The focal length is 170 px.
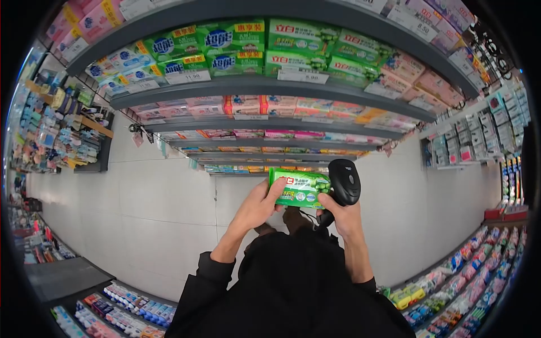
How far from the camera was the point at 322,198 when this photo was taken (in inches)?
12.44

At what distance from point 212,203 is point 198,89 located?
123.7cm

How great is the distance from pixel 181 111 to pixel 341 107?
47.4cm

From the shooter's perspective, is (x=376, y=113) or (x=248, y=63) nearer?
(x=248, y=63)

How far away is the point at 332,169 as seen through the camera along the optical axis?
0.33 meters

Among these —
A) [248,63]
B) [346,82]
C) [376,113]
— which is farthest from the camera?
[376,113]

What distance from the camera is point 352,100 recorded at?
39.8cm

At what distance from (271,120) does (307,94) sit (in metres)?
0.17

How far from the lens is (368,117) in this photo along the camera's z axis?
18.69 inches

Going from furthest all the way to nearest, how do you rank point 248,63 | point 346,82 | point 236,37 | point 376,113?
point 376,113
point 346,82
point 248,63
point 236,37

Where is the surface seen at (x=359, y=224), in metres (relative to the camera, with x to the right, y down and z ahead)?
(0.179, 0.118, 0.307)

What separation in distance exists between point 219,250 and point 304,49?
41.8 centimetres

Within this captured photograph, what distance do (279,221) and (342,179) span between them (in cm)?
112.1

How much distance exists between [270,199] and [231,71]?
261 mm

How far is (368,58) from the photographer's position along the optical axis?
244mm

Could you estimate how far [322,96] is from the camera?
1.328 feet

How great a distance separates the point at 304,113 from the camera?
48.6cm

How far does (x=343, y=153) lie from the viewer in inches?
34.89

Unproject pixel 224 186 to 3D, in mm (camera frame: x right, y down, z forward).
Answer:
(-411, 177, 1464)

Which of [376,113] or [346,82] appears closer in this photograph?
[346,82]

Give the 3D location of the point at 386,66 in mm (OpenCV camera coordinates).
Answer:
(245, -213, 264)

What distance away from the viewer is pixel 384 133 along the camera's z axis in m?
0.57
